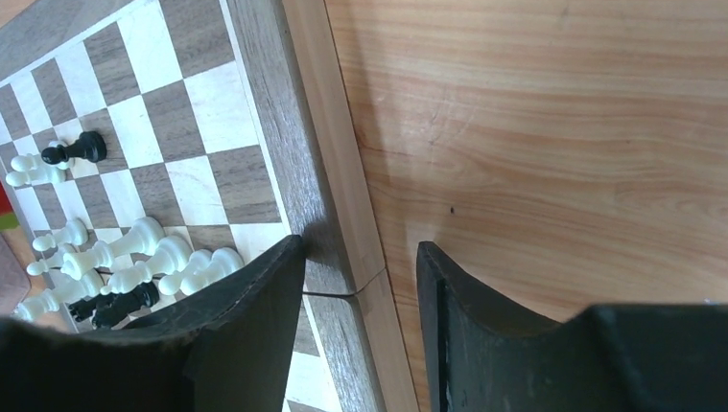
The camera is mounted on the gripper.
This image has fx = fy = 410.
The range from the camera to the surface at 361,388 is 6 in.
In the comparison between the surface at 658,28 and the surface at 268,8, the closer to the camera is the surface at 658,28.
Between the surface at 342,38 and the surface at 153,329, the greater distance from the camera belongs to the surface at 342,38.
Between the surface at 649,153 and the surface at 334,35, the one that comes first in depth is the surface at 649,153.
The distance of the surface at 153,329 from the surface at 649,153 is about 5 in.
